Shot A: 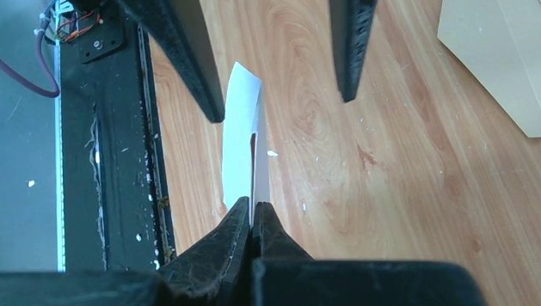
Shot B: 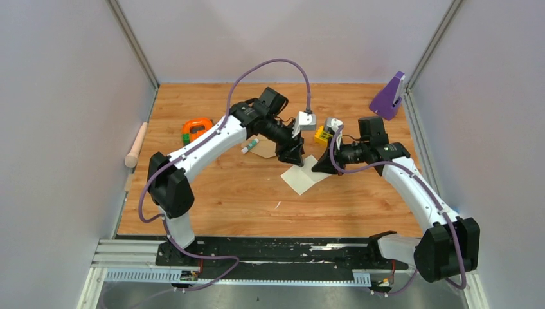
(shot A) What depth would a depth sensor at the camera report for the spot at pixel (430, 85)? 33.1 cm
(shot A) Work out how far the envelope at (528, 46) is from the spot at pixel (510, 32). 2.0 cm
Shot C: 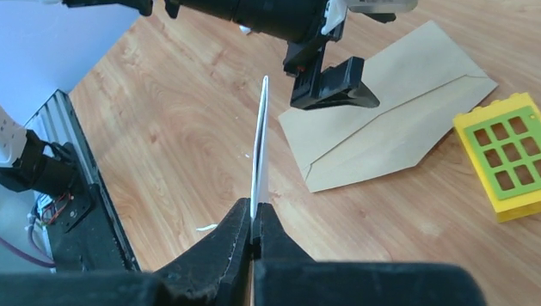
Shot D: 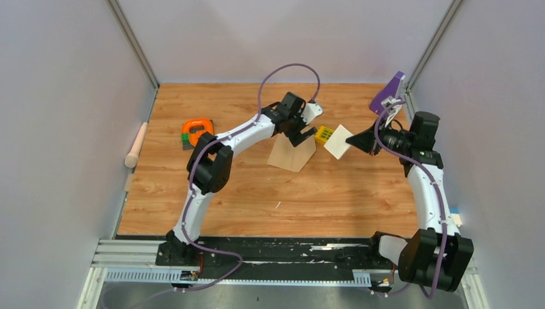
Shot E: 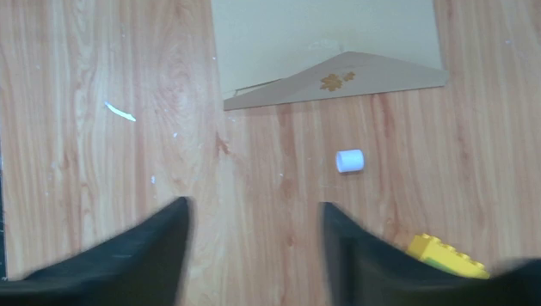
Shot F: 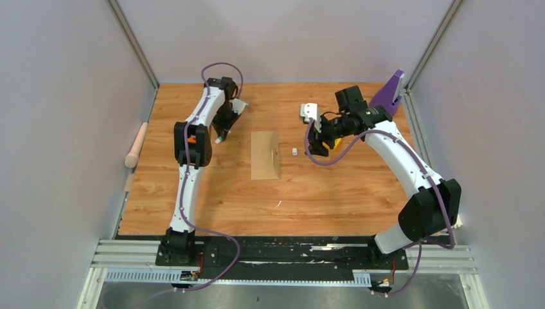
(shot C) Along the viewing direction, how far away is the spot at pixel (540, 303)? 27.8 cm
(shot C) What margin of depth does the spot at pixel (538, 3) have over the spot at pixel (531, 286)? 10.0 cm
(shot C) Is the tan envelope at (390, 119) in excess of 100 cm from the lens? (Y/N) N
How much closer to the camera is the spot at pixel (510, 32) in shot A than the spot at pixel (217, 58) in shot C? 29.5 cm
